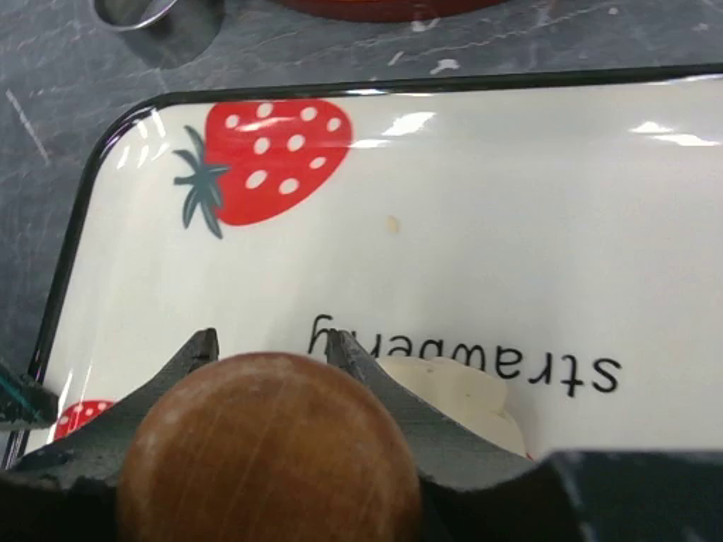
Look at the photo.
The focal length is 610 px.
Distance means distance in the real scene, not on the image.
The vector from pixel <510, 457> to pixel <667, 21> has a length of 21.9 centimetres.
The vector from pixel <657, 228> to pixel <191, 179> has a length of 18.7 centimetres.
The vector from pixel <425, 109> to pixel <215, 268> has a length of 10.8 centimetres.
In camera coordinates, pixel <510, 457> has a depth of 7.9 centimetres.
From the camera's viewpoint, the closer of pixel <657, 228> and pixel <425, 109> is pixel <657, 228>.
